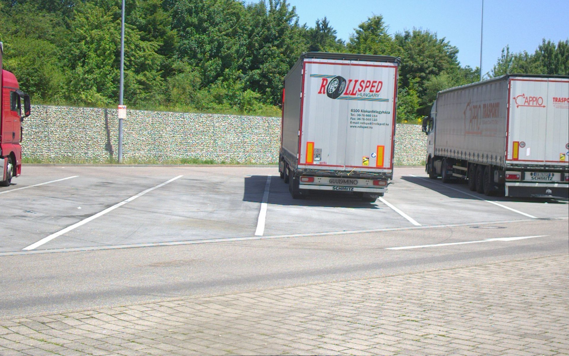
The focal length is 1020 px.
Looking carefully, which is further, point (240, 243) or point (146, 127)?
point (146, 127)

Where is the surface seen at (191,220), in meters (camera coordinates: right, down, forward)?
(-1.92, 0.96, 21.46)

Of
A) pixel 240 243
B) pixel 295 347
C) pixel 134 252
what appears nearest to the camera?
pixel 295 347

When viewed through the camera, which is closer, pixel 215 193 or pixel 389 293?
pixel 389 293

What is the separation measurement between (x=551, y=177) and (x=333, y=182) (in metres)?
8.88

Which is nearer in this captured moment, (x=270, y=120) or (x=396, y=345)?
(x=396, y=345)

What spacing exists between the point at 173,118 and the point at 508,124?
2220 centimetres

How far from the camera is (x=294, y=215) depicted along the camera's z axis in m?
23.5

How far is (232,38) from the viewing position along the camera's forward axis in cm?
5751

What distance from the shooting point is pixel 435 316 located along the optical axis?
8.98m

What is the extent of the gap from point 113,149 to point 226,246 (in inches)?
1271

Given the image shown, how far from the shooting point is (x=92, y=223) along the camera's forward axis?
785 inches

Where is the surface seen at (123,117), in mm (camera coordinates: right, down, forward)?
(-7641, -2739, 48819)

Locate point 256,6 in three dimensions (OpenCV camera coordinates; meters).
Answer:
(-1.58, -10.14, 61.91)

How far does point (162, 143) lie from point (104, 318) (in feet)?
139

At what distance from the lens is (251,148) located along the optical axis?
179 ft

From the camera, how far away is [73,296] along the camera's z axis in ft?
34.0

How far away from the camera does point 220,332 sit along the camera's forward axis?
7.82m

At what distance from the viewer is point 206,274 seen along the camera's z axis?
12.5 m

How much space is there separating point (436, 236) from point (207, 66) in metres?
37.0

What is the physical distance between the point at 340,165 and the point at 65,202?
282 inches

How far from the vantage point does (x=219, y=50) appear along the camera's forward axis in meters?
57.3

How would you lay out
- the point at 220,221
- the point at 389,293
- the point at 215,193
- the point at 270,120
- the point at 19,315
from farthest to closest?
1. the point at 270,120
2. the point at 215,193
3. the point at 220,221
4. the point at 389,293
5. the point at 19,315
